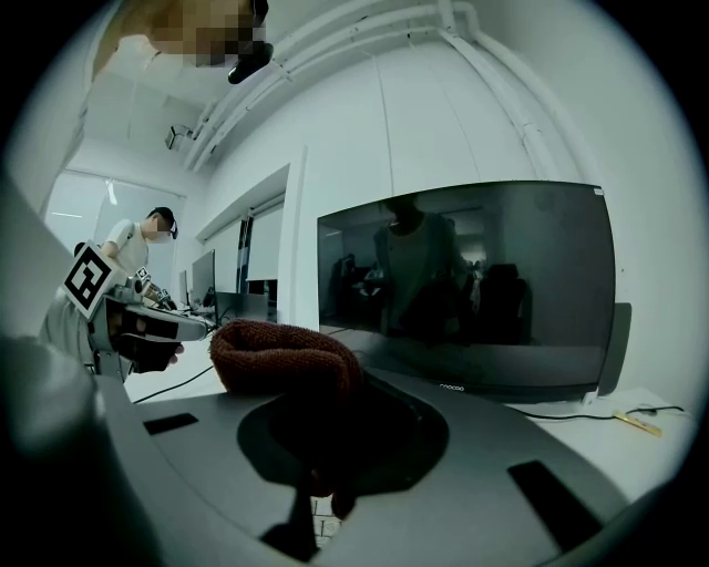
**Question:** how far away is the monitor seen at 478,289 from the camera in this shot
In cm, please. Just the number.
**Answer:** 22.6

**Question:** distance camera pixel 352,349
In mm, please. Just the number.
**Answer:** 354

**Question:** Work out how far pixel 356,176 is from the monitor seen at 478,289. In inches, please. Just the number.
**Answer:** 25.3

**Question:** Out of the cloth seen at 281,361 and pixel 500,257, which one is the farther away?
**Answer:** pixel 500,257

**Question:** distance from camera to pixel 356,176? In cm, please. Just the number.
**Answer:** 63.4

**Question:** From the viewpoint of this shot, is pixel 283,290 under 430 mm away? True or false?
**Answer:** false

